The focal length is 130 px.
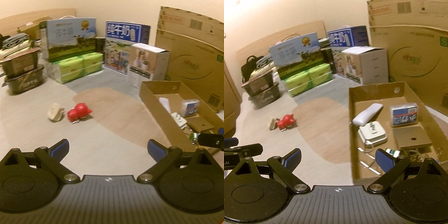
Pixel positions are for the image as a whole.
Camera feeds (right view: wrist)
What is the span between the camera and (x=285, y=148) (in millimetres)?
360

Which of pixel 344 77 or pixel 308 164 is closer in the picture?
pixel 308 164

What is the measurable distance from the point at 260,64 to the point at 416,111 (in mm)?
1339

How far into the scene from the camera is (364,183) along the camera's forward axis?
0.615 ft

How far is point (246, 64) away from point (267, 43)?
0.39m

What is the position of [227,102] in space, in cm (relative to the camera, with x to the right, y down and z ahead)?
(-155.4, -16.2, 136.1)

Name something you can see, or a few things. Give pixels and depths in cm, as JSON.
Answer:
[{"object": "open cardboard tray", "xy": [427, 123], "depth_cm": 27.8}, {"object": "blue label", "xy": [404, 114], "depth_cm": 31.2}, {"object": "white plug adapter", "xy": [373, 133], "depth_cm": 29.9}, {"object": "white remote", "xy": [367, 114], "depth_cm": 35.1}]

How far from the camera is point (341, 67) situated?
26.59 inches

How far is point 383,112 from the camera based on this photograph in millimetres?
400

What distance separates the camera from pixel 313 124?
1.400 ft

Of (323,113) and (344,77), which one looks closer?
(323,113)

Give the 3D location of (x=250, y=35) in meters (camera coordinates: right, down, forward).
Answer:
(-1.124, -1.017, 1.197)

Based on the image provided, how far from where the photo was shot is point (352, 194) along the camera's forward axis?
0.05 metres

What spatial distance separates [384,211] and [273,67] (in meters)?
1.39

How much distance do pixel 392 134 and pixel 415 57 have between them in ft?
0.86

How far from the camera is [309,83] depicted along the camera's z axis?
663 millimetres

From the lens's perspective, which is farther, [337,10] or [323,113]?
[337,10]

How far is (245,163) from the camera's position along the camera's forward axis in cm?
6.8
